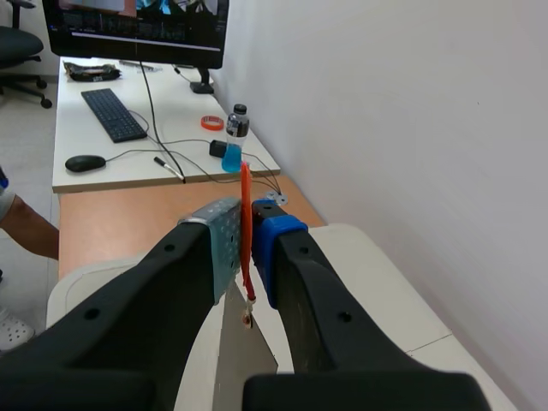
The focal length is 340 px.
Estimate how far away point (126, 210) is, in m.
0.893
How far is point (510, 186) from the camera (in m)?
0.550
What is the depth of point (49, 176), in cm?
193.2
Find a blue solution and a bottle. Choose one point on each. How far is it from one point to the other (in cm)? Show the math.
Blue solution: pixel (233, 154), depth ≈ 110.1 cm
Bottle: pixel (238, 122), depth ≈ 101.4 cm
Difference across the image ≈ 9.0 cm
Depth difference = 110.1 - 101.4 = 8.7 cm
Total distance = sqrt(difference across the image^2 + depth difference^2) = sqrt(9.0^2 + 8.7^2) = 12.5 cm
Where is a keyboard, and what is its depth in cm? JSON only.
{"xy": [121, 126], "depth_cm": 116.4}
